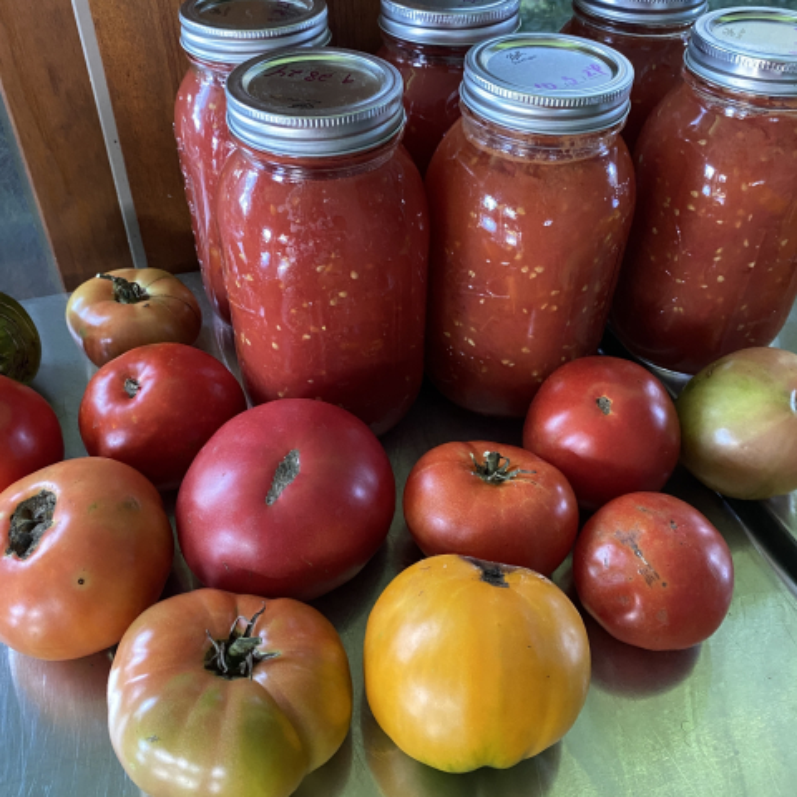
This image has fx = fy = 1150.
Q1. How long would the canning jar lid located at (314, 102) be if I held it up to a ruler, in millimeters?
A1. Best guess, 73 mm.

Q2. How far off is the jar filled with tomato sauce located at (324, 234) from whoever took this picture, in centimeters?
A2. It's 49.6 cm away.

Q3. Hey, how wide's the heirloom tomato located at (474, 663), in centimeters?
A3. Around 8.4 cm, I'd say.

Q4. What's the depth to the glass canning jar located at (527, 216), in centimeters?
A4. That's 51.1 cm.

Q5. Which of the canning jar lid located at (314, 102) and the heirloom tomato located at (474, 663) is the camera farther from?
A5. That would be the canning jar lid.

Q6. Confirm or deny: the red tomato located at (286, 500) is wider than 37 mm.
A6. yes

